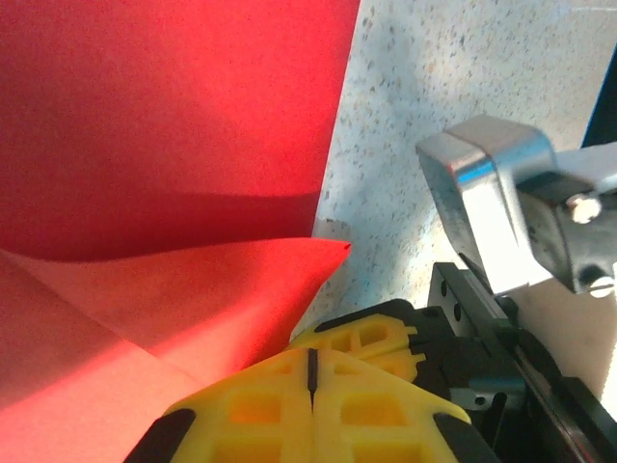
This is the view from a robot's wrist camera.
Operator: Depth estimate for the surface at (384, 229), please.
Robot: It's roughly 16.9 cm from the lens.
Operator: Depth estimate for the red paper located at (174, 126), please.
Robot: It's roughly 8.4 cm from the lens.
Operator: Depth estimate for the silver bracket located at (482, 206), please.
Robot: It's roughly 9.2 cm from the lens.
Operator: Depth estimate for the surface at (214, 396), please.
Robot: It's roughly 6.6 cm from the lens.
